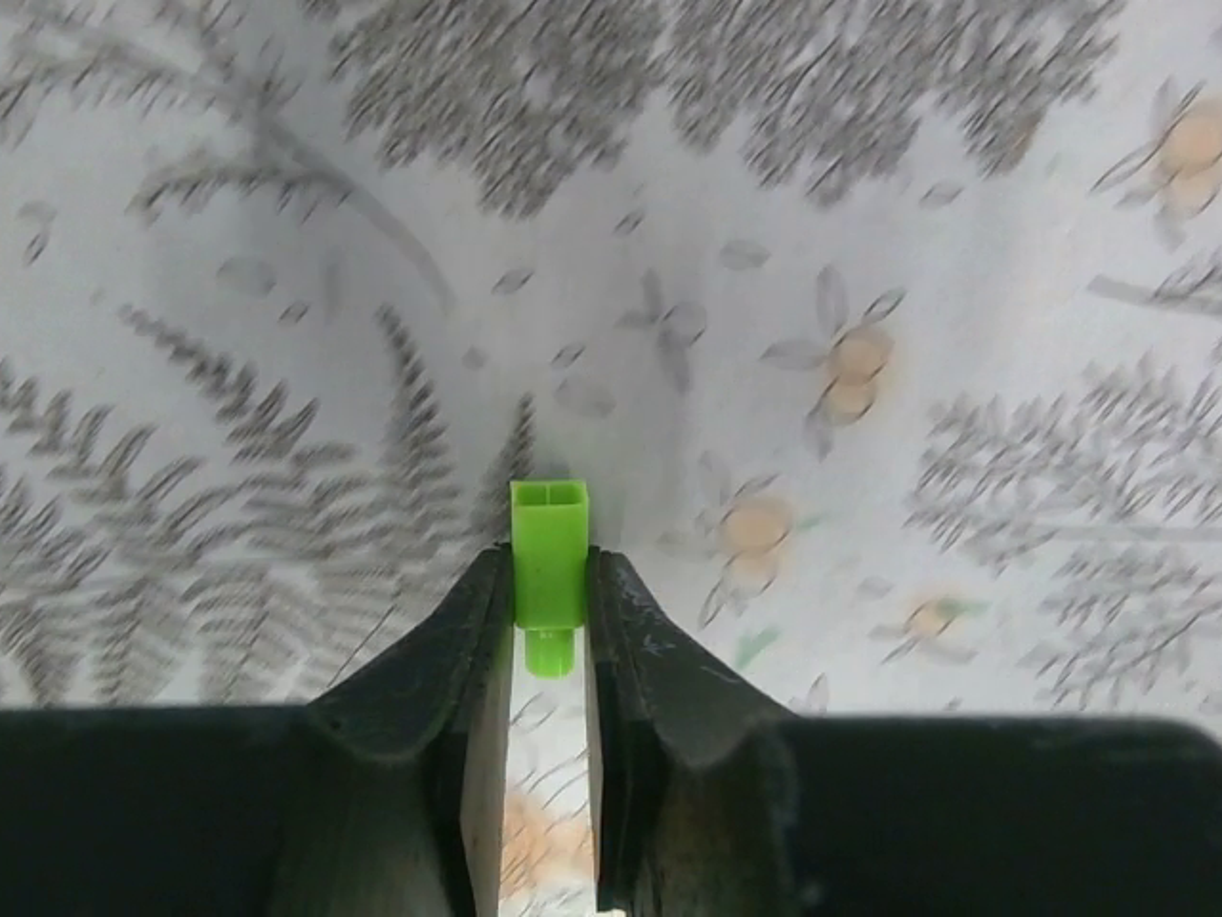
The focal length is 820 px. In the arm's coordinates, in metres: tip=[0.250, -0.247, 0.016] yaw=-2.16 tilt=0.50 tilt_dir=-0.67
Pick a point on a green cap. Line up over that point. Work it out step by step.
Green cap: pixel (547, 501)
Where the gripper would land: (558, 570)
Offset right in the picture ≈ -0.002 m
Offset up in the picture ≈ 0.013 m
Picture right, in the arm's axes = (cos(yaw), sin(yaw)) = (cos(-2.16), sin(-2.16)) = (-0.556, -0.831)
Picture up, in the arm's axes = (-sin(yaw), cos(yaw)) = (0.831, -0.556)
Move = offset right * picture right + offset up * picture up = -0.002 * (-0.556, -0.831) + 0.013 * (0.831, -0.556) = (0.012, -0.006) m
Goal = tip + move = (0.250, -0.247) + (0.012, -0.006) = (0.262, -0.253) m
Length of the move = sqrt(0.012^2 + (-0.006)^2) = 0.013 m
Already lined up (within 0.02 m)? 0.013 < 0.02, so yes
